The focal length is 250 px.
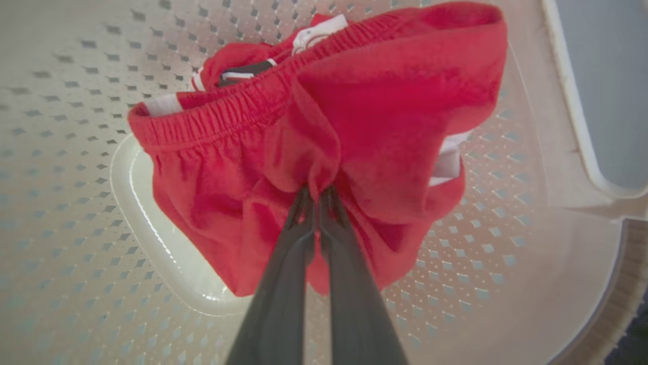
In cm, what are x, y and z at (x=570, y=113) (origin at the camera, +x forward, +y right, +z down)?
(11.4, 11.9, -3.0)

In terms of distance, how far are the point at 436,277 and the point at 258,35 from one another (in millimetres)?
212

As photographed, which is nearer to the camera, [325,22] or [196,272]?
[325,22]

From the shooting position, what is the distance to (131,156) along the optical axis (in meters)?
0.204

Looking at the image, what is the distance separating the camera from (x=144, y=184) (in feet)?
0.689

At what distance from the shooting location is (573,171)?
121 millimetres

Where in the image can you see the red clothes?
(385, 101)

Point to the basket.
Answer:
[60, 126]

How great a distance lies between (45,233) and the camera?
137mm

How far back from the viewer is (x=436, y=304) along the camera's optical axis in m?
0.166

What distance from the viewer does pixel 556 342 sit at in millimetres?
114

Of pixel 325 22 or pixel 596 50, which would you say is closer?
pixel 325 22

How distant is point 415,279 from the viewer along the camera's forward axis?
19.3cm

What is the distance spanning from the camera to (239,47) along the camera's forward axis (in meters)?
0.161

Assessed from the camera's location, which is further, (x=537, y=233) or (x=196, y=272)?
(x=196, y=272)

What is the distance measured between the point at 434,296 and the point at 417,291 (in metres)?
0.013

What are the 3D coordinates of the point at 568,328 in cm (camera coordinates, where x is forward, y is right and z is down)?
(11.5, 12.0, 7.4)

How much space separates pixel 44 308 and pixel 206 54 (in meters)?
0.173

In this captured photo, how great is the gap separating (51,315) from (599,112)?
1.571 feet
